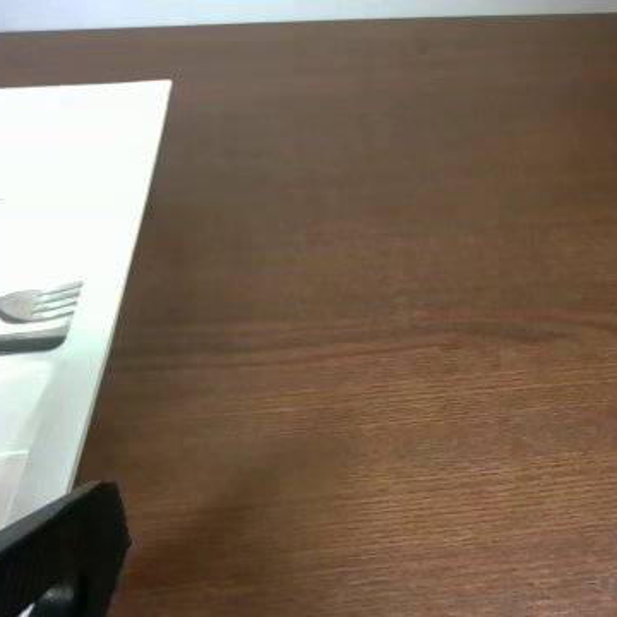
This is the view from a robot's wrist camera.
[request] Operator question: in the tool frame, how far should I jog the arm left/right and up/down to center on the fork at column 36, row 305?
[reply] Left: 0.186 meters, down: 0.050 meters.
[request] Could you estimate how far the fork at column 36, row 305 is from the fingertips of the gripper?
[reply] 0.273 meters.
